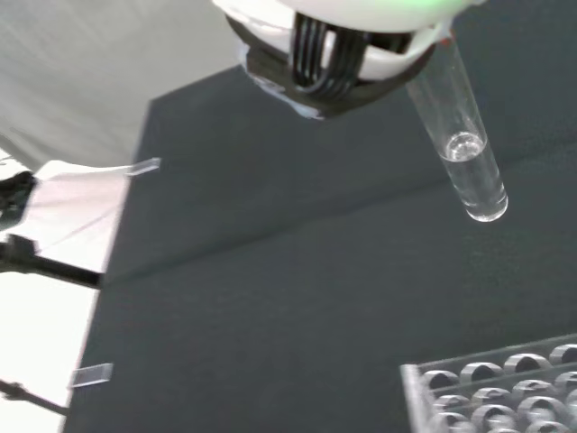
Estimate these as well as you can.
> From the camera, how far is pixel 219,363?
Roughly 48.0cm
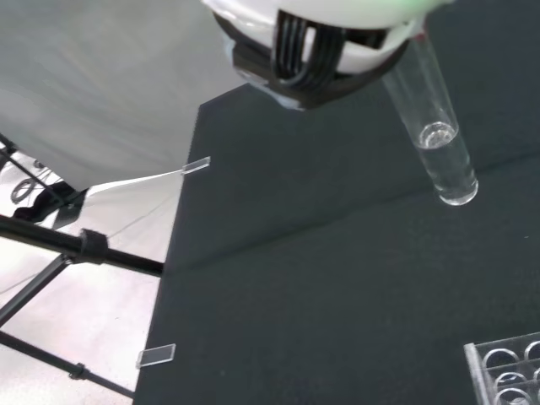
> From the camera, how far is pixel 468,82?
Roughly 57.8cm
